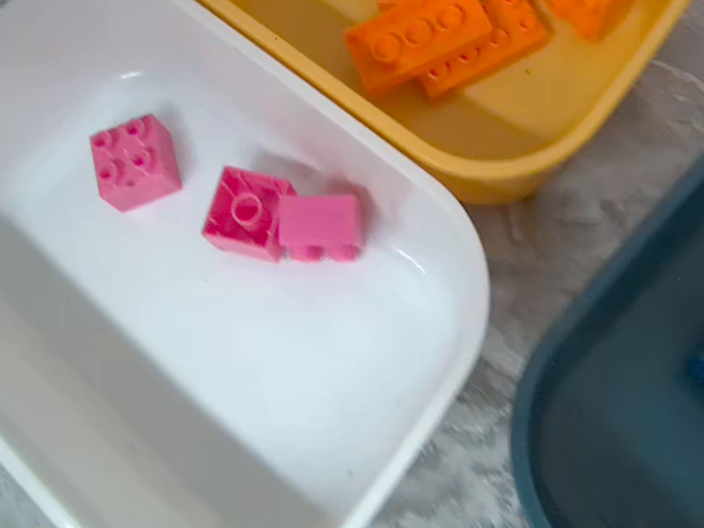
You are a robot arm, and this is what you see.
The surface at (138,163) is 0.9 inches above the work surface.
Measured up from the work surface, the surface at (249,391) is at 0.0 inches.
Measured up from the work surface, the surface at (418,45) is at 0.9 inches.
